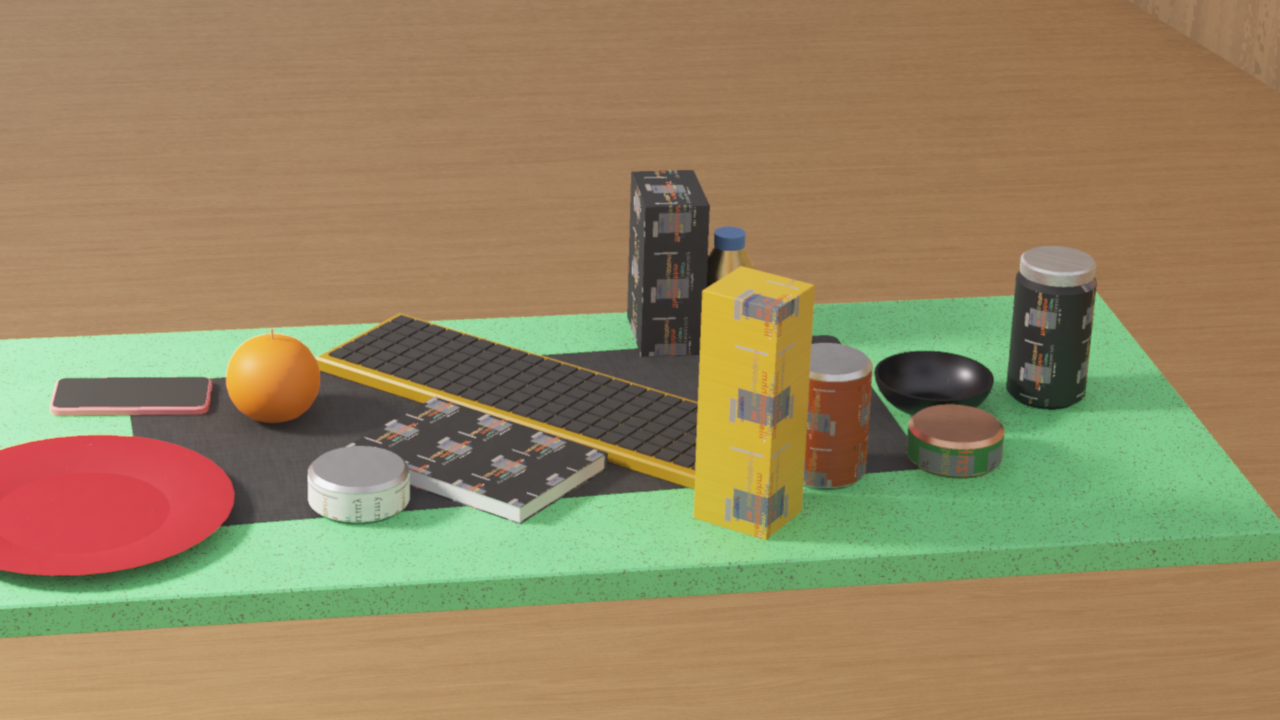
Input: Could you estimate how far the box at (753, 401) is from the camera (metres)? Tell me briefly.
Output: Looks like 2.31 m.
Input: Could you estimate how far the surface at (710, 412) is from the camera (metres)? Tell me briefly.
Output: Looks like 2.33 m.
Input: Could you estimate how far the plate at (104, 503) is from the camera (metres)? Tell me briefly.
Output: Looks like 2.37 m.
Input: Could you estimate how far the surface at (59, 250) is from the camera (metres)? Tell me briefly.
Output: Looks like 4.81 m.
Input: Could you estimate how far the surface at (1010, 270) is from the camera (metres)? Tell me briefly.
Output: Looks like 4.85 m.
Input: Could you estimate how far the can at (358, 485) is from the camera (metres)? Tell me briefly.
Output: Looks like 2.34 m.
